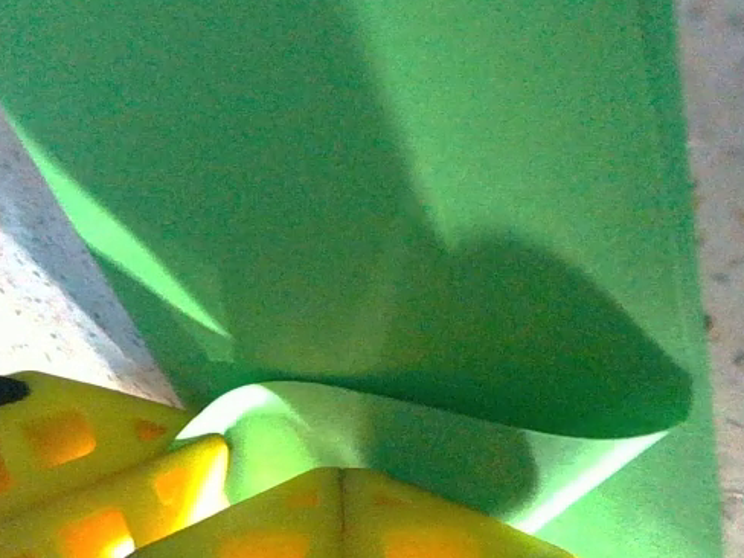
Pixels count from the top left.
The green sheet seen at (362,150) is located 5.6 cm from the end effector's fingertips.
